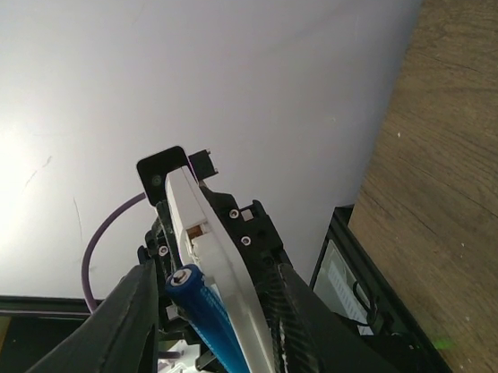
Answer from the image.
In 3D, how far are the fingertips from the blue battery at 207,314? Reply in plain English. From the fingertips, the distance to the blue battery at 207,314 comes to 0.9 centimeters.
